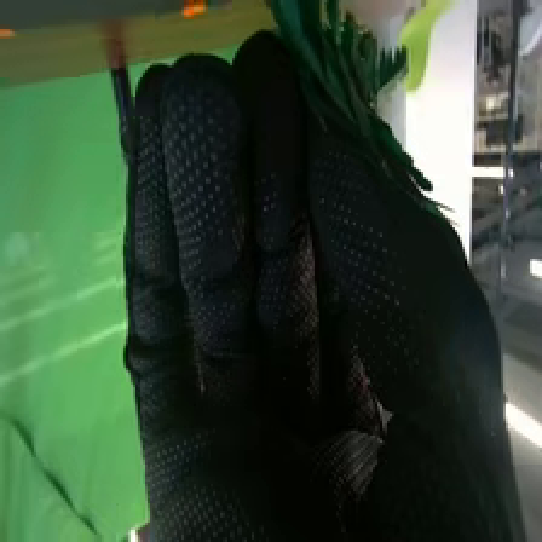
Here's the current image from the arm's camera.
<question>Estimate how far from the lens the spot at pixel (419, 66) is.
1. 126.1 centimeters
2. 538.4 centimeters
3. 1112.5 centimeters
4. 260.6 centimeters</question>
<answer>4. 260.6 centimeters</answer>
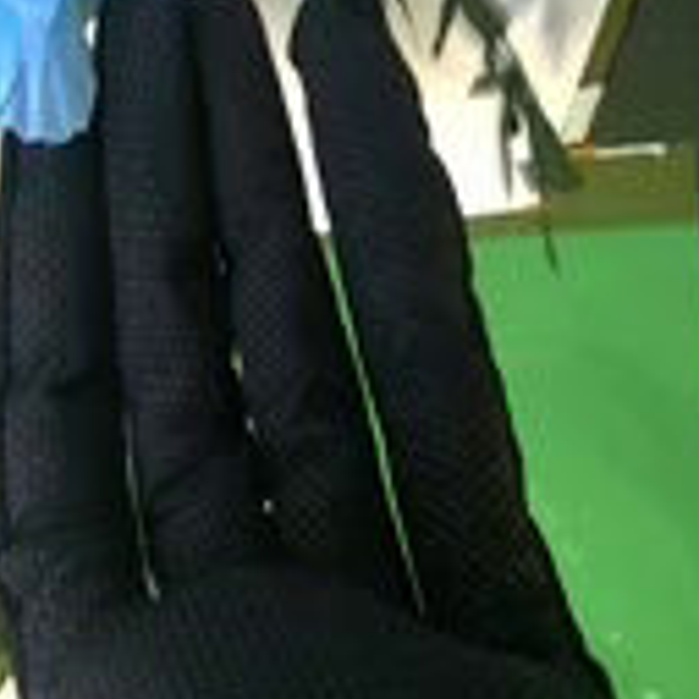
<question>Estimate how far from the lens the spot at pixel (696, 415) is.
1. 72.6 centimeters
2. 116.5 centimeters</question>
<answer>2. 116.5 centimeters</answer>
